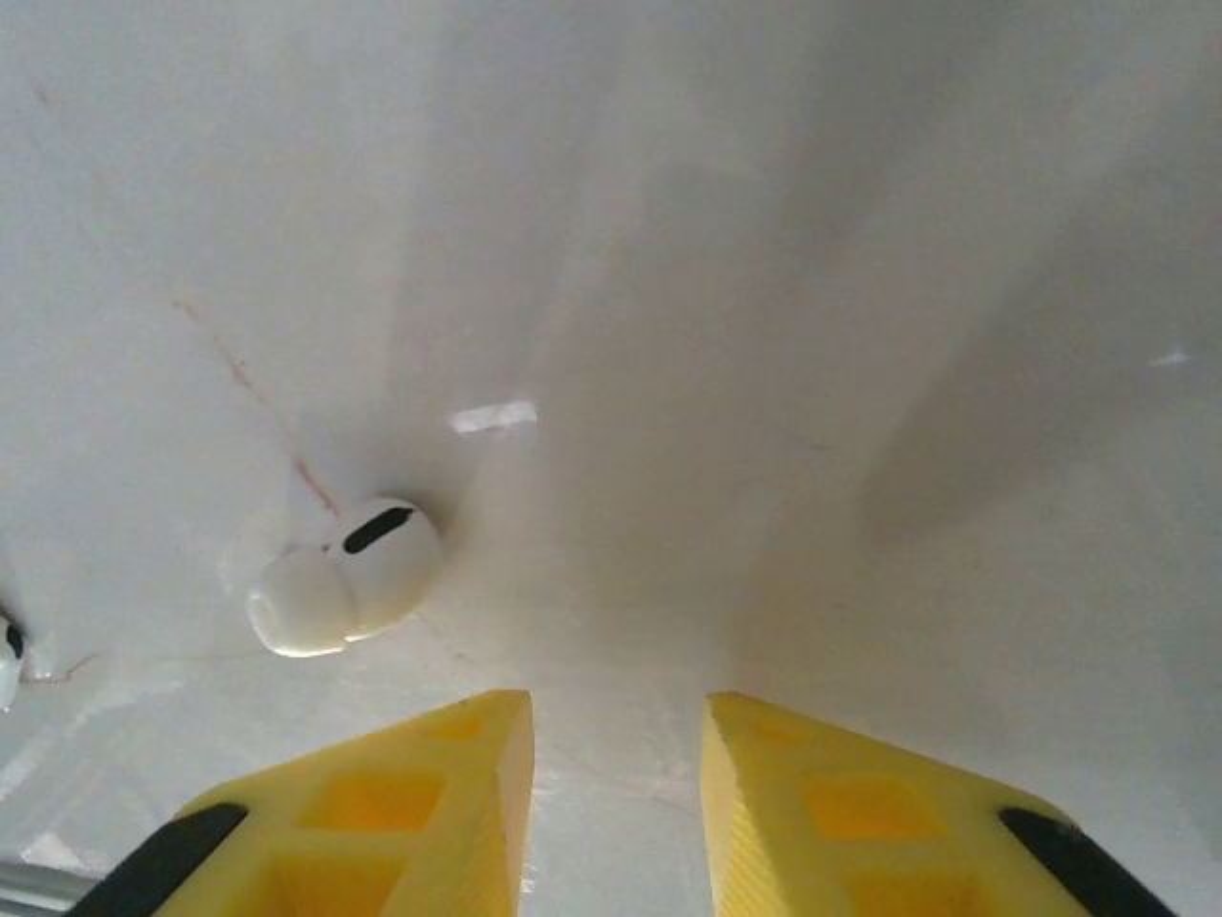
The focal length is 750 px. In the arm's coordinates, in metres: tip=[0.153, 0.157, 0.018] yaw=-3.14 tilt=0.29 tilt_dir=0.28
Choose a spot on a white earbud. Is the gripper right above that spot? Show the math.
White earbud: at (316, 600)
Where the gripper would land: (633, 681)
Offset right in the image ≈ -0.035 m
Offset up in the image ≈ 0.017 m
Image right, in the arm's axes = (cos(yaw), sin(yaw)) = (cos(-3.14), sin(-3.14)) = (-1.000, -0.002)
Image up, in the arm's axes = (-sin(yaw), cos(yaw)) = (0.002, -1.000)
Move = offset right · image right + offset up · image up = -0.035 · (-1.000, -0.002) + 0.017 · (0.002, -1.000) = (0.035, -0.017) m
Target = tip + move = (0.153, 0.157) + (0.035, -0.017) = (0.188, 0.140) m
Distance to move = √(0.035² + (-0.017)²) = 0.039 m
Lined up (within 0.02 m)? 0.039 ≥ 0.02, so no
